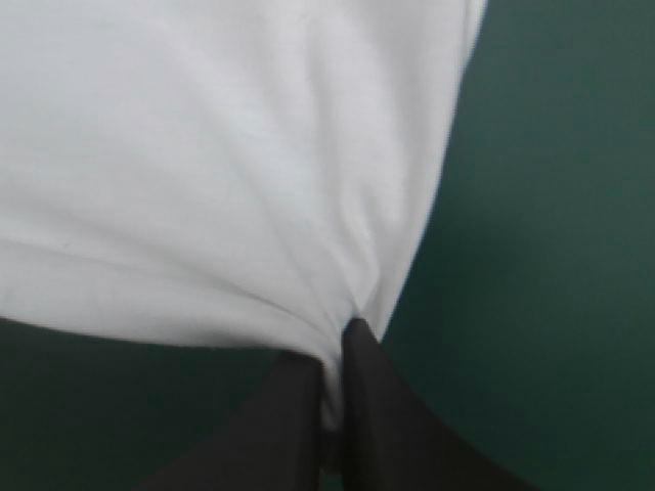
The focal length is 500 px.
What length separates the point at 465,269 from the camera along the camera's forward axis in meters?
0.187

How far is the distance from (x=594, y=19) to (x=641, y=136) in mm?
42

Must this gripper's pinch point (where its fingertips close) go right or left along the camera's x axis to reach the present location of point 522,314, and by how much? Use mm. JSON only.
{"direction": "right", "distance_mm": 70}

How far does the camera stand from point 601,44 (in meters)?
0.170

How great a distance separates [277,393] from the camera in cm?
8.5

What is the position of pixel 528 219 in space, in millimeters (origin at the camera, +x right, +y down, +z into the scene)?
(72, -1, 181)

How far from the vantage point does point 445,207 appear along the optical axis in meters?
0.185

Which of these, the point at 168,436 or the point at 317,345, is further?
the point at 168,436

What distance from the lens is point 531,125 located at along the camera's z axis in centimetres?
17.7

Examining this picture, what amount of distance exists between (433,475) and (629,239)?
0.149 metres

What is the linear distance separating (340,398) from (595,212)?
12.3 centimetres

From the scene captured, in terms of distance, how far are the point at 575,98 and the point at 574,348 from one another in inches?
3.49

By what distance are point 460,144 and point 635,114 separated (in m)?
0.057

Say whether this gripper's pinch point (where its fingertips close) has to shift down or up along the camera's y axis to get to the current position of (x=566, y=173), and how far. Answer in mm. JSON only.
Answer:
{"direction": "up", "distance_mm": 49}

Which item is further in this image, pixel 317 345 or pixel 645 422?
pixel 645 422

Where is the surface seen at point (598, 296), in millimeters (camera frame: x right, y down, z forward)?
(97, 26, 181)

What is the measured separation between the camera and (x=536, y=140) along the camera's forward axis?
0.581 ft

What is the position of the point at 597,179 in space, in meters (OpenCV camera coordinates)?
(0.093, -0.015, 0.176)

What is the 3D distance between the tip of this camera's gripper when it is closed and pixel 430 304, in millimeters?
78

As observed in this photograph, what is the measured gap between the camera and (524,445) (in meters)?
0.193

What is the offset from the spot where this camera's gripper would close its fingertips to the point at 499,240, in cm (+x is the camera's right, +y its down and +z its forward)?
(6.2, -2.5, 6.1)

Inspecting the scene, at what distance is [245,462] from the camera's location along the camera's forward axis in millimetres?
64

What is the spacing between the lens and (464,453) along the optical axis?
68 mm
